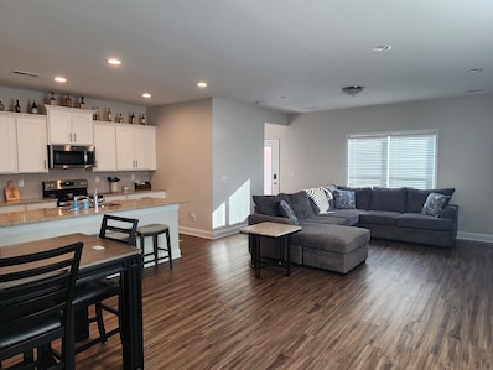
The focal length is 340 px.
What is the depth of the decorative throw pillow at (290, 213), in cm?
502.3
